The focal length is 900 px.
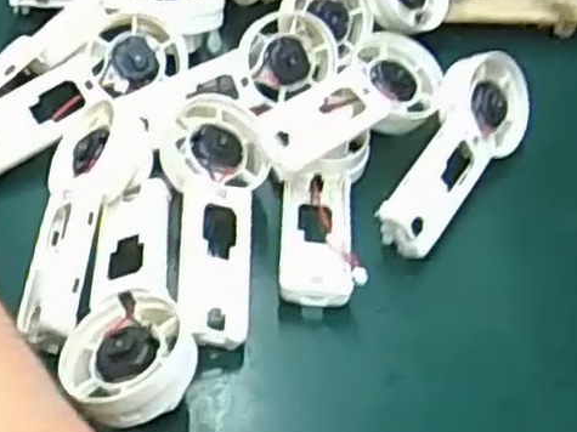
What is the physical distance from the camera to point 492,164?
13.89 inches

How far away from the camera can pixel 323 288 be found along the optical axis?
0.980ft

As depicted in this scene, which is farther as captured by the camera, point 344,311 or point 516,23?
point 516,23

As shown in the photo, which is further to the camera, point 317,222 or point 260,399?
point 317,222

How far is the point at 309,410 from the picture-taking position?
288 mm

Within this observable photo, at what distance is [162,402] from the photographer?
25.6cm

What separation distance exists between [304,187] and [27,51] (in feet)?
0.39

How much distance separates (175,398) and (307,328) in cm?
6.4

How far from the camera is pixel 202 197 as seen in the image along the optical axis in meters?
0.30

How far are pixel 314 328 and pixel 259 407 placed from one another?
35 millimetres

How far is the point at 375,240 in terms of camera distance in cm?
32.9

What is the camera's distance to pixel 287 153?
0.31 metres

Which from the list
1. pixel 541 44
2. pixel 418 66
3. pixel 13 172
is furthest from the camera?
pixel 541 44

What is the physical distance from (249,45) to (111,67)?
5.5 cm

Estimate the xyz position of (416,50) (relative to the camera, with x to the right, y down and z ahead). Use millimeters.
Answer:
(52, -67, 365)

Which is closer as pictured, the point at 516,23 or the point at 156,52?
the point at 156,52

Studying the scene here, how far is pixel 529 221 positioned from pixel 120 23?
0.17m

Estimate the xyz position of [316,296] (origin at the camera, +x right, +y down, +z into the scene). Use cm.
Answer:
(0.9, 2.7, 30.2)

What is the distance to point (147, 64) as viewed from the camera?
0.35m

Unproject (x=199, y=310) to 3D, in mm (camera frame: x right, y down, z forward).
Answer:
(-28, 29, 281)

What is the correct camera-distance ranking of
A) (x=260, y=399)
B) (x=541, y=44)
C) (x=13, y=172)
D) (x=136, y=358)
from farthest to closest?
(x=541, y=44) → (x=13, y=172) → (x=260, y=399) → (x=136, y=358)

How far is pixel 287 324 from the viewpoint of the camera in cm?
30.6

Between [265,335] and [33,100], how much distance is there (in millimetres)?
123
